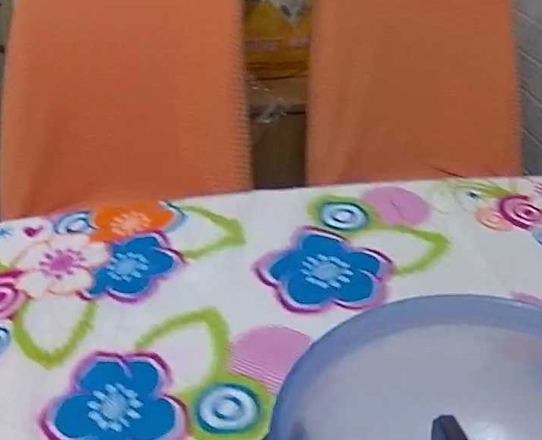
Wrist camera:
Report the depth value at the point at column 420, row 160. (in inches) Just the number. 35.6
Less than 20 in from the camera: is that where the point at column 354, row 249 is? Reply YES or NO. YES
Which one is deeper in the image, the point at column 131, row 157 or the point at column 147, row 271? point at column 131, row 157
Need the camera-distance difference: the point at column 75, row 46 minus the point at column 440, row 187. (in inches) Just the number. 10.9
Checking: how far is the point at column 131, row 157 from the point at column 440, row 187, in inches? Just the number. 19.3
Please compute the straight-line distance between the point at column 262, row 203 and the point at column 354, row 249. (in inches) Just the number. 3.3
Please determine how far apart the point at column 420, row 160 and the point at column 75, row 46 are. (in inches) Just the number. 22.3
